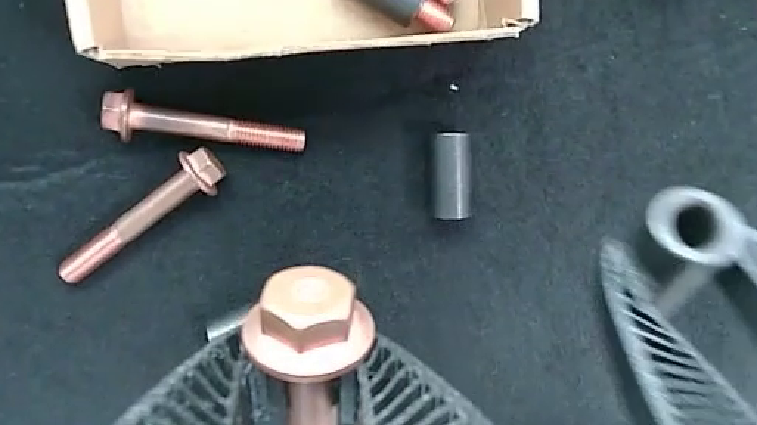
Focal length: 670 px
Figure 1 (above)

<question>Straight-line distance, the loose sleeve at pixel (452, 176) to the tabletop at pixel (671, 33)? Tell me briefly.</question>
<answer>Looks like 10.5 cm.</answer>
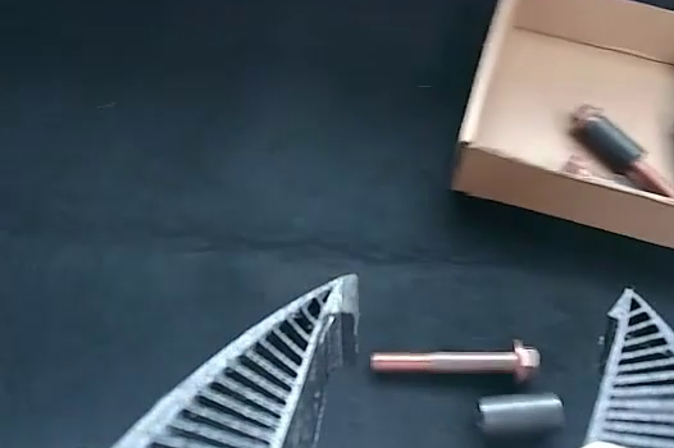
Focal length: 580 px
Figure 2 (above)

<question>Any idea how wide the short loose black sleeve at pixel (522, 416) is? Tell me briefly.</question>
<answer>Maybe 1.6 cm.</answer>
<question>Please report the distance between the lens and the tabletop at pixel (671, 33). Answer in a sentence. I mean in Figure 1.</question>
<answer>The tabletop at pixel (671, 33) sits about 26.8 cm away.</answer>
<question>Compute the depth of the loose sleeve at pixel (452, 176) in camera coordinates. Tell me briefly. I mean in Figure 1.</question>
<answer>About 26.1 cm from the camera.</answer>
